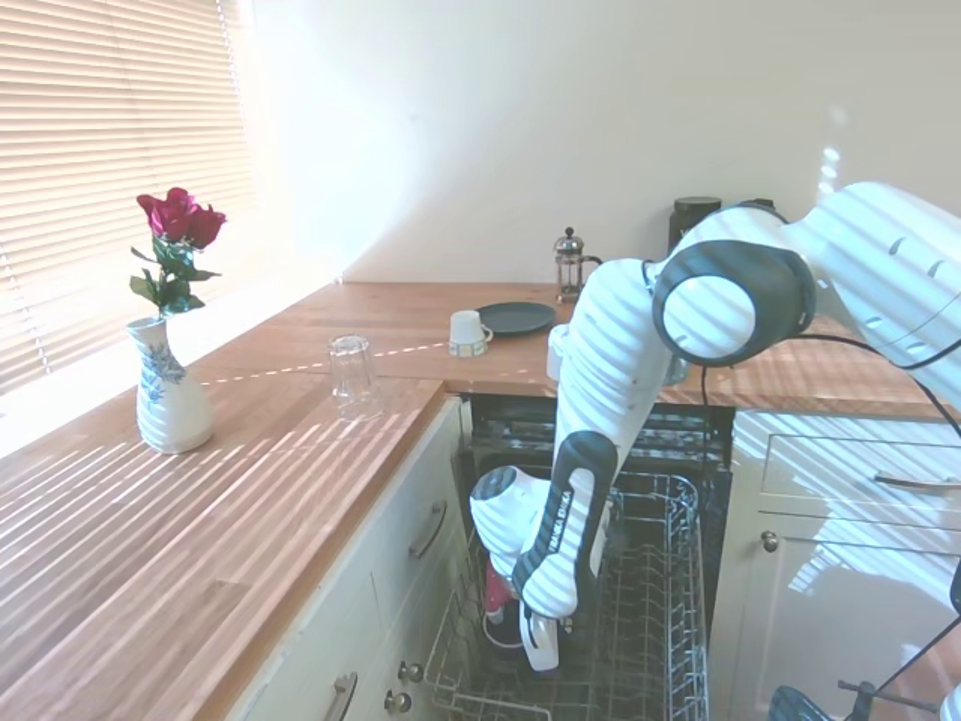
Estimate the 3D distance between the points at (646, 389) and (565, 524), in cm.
17.3
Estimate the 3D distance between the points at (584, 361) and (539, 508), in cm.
24.1
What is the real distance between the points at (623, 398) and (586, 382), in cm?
4.2
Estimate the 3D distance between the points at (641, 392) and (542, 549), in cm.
21.3
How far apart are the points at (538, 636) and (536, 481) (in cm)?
20.2
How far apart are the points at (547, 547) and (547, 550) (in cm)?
0.4
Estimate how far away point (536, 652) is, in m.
0.781
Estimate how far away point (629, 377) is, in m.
0.614
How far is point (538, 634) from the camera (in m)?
0.775
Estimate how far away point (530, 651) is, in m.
0.782
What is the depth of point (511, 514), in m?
0.763
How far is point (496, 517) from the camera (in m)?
0.763
